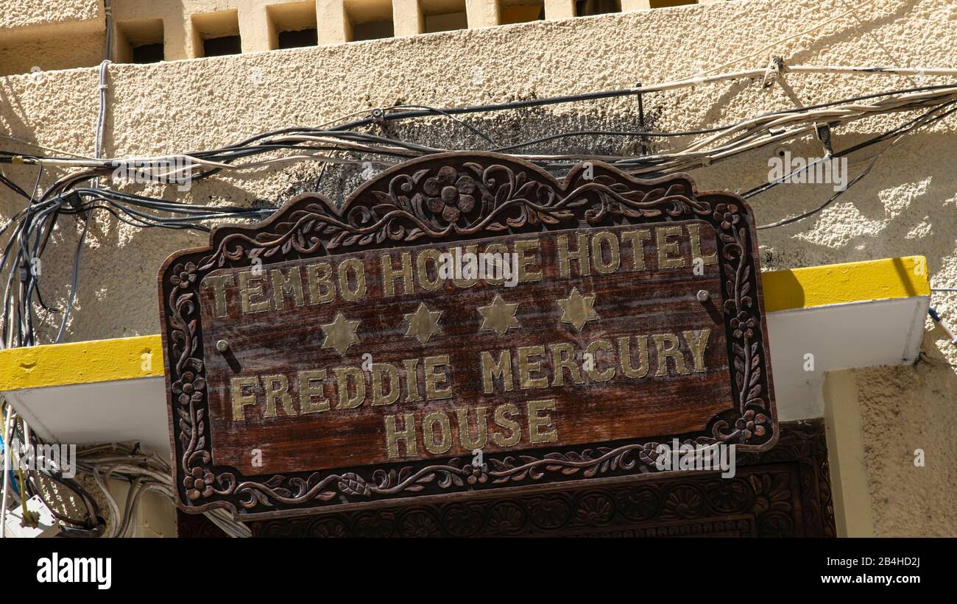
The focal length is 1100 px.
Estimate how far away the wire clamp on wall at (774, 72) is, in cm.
570.7
